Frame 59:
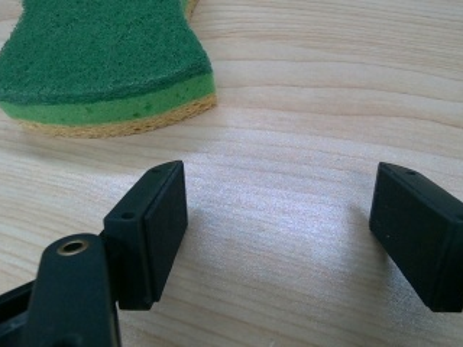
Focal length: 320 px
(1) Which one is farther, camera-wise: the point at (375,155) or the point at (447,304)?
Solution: the point at (375,155)
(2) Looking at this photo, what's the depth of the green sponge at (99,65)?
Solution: around 0.108 metres
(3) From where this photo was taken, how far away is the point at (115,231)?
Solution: around 0.067 metres
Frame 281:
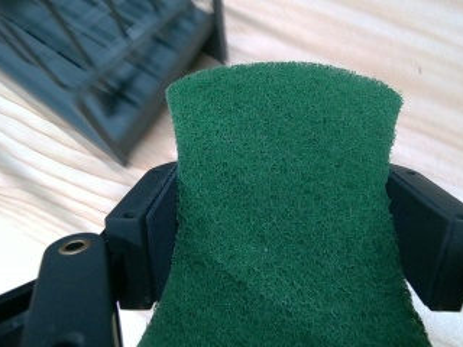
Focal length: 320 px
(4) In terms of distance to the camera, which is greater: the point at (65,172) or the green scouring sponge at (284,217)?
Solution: the point at (65,172)
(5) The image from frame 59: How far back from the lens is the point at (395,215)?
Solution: around 0.080 metres
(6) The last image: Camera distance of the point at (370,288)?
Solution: around 0.070 metres
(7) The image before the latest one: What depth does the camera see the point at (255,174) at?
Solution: around 0.117 metres
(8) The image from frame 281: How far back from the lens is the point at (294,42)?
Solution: around 0.209 metres
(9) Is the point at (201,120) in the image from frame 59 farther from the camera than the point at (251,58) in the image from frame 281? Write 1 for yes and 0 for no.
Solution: 0
